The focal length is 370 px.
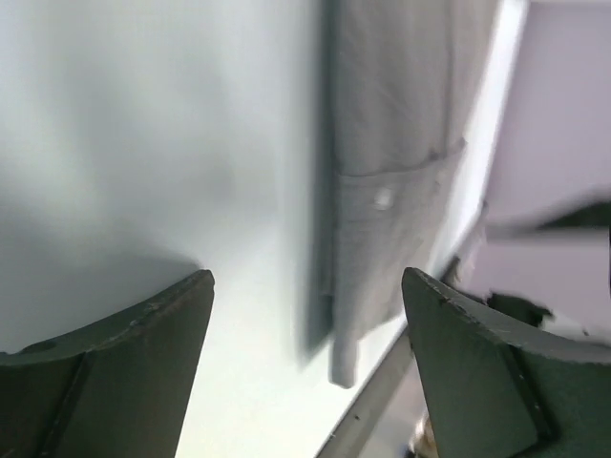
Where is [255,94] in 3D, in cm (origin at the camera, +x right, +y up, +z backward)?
(-2.0, 5.0, -14.4)

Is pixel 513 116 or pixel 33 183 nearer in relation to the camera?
pixel 33 183

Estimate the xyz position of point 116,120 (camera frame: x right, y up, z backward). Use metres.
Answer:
(-0.052, 0.028, -0.102)

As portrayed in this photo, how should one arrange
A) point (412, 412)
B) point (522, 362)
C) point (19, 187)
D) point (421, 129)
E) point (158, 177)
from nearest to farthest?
point (522, 362) < point (19, 187) < point (158, 177) < point (421, 129) < point (412, 412)

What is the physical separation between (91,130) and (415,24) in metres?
0.171

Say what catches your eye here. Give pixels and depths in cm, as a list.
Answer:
- grey shirt [387,143]: 20.0 cm

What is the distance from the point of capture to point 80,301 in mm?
108

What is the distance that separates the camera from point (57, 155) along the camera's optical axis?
9.3cm

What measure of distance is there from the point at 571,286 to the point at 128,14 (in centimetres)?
88.6

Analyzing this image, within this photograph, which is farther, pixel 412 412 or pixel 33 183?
pixel 412 412

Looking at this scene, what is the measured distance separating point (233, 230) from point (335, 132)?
0.232 feet

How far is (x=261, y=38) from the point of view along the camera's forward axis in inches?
5.44

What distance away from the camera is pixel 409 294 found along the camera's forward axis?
14.2cm

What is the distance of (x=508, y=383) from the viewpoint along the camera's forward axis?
7.1 centimetres

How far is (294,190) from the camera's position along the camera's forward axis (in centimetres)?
18.4

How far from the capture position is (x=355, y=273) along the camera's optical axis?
0.724ft

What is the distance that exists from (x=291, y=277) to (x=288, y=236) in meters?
0.026

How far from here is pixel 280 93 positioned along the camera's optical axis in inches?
6.11
